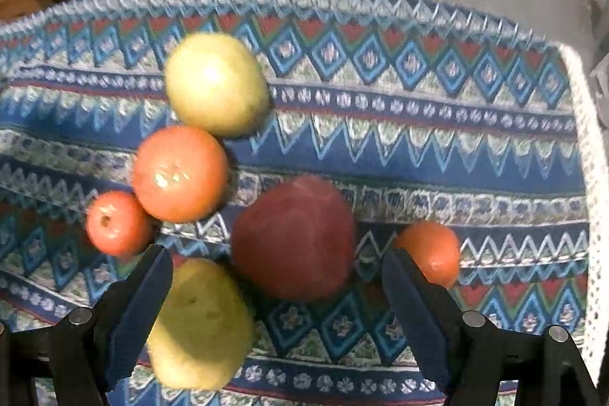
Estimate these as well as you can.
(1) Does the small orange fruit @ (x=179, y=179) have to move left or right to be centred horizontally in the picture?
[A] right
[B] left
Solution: [A]
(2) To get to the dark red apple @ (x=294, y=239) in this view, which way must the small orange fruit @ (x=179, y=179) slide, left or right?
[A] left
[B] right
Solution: [B]
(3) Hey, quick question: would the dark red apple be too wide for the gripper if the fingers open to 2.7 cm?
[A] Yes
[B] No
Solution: [A]
